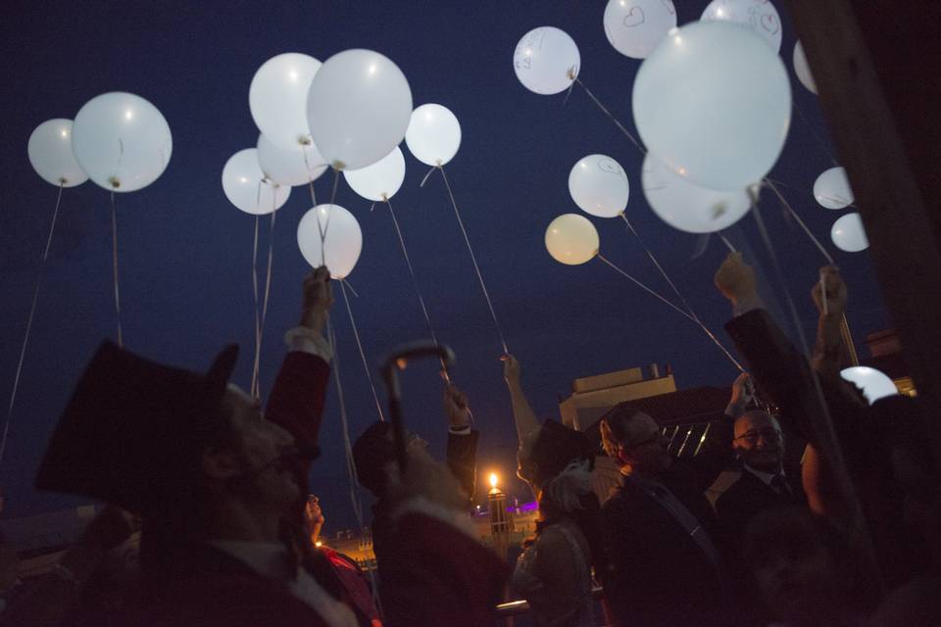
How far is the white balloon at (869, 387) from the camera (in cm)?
293.4
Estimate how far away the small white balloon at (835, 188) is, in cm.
399.6
